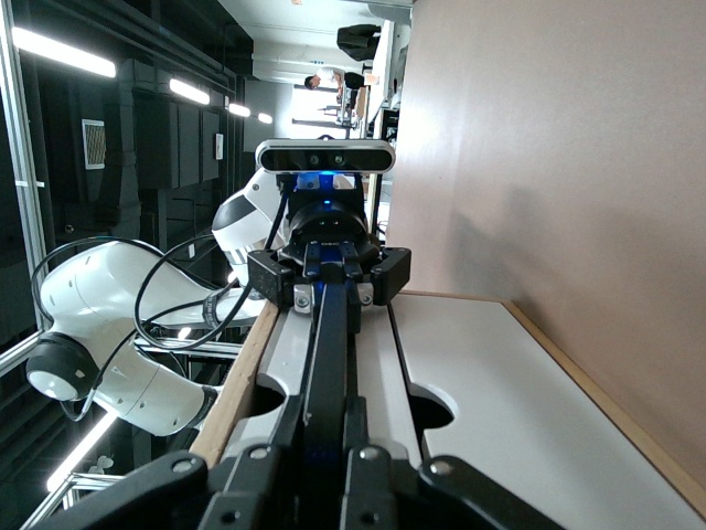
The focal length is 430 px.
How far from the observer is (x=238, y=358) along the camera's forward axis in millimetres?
223

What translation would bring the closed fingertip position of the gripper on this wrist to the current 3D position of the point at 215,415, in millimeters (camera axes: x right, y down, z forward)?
(-48, 3, 14)

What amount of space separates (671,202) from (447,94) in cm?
54.3

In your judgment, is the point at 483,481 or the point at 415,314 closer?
the point at 483,481

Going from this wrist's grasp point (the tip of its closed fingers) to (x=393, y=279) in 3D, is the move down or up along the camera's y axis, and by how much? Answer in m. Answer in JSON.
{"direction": "up", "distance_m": 0.051}

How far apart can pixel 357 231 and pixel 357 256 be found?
34 mm

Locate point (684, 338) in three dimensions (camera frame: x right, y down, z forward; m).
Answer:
(0.146, 0.032, 0.188)

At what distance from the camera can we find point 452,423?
18.9 cm

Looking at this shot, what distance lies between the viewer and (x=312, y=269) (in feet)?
0.897

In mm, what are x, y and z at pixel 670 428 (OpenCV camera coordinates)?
(143, 74, 192)

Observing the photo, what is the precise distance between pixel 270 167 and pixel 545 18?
0.852 ft

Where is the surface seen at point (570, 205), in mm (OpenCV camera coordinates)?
(148, -42, 292)

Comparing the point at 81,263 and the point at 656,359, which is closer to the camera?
the point at 656,359

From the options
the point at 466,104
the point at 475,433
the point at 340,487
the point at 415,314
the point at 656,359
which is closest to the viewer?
the point at 340,487

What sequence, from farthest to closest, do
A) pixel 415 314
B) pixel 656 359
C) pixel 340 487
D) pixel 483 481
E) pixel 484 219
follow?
1. pixel 484 219
2. pixel 415 314
3. pixel 656 359
4. pixel 340 487
5. pixel 483 481

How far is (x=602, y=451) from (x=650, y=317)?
74 mm

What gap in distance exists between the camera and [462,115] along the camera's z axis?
58.5cm

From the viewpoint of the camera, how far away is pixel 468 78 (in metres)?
0.568

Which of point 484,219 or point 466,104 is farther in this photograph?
point 466,104

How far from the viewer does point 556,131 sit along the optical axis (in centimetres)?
31.9

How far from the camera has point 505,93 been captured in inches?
16.91

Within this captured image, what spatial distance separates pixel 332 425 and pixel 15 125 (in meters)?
1.578

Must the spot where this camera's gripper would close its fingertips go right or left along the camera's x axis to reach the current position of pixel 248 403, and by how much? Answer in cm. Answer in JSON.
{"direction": "left", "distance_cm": 3.8}

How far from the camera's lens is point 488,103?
1.582ft

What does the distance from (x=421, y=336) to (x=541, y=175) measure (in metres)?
0.170

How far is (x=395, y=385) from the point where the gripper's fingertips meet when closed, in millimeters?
54

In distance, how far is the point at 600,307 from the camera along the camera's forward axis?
0.820 feet
